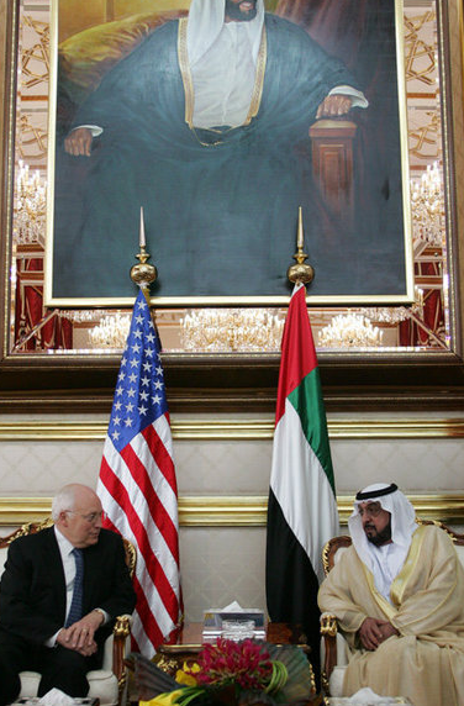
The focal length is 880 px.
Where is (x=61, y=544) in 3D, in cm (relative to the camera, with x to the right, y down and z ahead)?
(-79, 89, 406)

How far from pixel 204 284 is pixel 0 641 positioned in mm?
2356

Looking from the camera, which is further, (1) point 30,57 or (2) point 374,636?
(1) point 30,57

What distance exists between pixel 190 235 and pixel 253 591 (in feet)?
6.84

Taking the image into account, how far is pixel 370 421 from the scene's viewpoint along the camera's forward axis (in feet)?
16.4

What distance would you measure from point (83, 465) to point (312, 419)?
132cm

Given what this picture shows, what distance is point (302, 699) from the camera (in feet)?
8.35

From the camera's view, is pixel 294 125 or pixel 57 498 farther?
pixel 294 125

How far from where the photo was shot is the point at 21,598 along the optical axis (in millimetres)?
3892

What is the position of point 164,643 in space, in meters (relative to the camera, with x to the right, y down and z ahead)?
(-0.31, 1.32, 3.95)

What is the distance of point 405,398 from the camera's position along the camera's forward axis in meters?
5.02

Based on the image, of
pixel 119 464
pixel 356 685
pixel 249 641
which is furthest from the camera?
pixel 119 464

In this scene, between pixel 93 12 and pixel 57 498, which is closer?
pixel 57 498

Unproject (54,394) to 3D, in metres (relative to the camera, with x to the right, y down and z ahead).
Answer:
(-1.01, 0.24, 5.03)

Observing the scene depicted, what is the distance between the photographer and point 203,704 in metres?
2.46

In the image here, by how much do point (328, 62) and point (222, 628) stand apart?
137 inches

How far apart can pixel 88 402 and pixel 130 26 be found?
2.35m

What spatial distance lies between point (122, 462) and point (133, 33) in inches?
105

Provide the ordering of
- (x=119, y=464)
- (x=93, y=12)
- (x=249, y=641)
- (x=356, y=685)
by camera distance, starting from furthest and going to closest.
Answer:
(x=93, y=12) → (x=119, y=464) → (x=356, y=685) → (x=249, y=641)

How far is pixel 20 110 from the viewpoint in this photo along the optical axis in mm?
5360

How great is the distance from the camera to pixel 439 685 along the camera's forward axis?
133 inches

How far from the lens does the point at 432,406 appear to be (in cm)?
502

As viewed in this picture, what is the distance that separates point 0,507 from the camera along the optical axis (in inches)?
191
